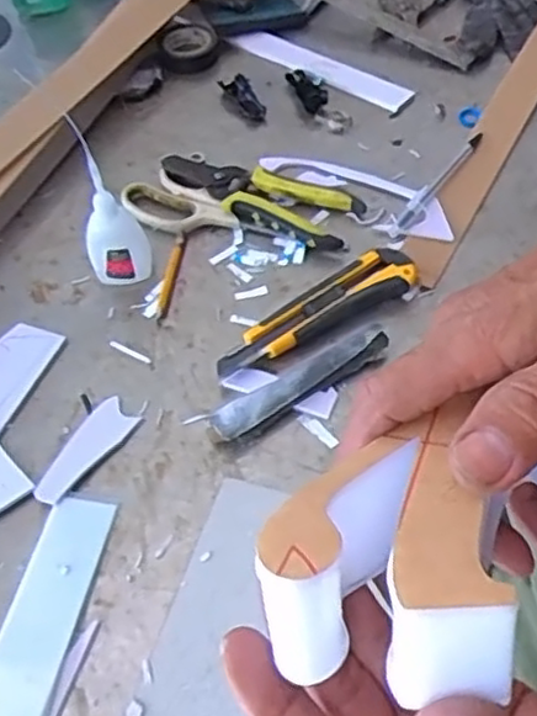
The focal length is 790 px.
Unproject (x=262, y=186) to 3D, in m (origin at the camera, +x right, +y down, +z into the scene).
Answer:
(-0.004, -0.144, 0.658)

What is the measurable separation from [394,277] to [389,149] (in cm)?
16.8

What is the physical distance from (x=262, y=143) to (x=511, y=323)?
1.651ft

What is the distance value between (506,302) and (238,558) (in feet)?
0.957

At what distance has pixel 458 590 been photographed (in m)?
0.201

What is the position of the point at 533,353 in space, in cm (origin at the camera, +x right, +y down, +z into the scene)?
(8.1, -0.2, 23.7)

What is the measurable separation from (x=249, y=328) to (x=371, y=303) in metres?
0.093

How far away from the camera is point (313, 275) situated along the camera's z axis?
24.07 inches

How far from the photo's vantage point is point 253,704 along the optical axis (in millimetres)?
238

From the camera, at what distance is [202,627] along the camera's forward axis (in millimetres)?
460

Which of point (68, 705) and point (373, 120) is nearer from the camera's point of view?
point (68, 705)

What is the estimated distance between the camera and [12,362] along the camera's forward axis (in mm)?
576

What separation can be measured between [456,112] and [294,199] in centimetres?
18.8

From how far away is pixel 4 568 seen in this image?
19.44 inches

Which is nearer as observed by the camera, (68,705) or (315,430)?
(68,705)

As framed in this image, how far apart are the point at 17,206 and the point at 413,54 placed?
409mm

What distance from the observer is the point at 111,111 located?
734 millimetres

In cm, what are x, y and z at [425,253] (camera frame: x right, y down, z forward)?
(12.4, -8.3, 61.2)

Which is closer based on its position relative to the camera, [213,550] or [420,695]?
[420,695]

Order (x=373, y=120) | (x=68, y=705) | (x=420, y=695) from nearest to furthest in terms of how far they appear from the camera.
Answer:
(x=420, y=695), (x=68, y=705), (x=373, y=120)

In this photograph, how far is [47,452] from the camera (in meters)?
0.538

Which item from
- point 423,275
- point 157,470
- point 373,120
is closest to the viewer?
point 157,470

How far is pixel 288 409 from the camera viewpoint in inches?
21.14
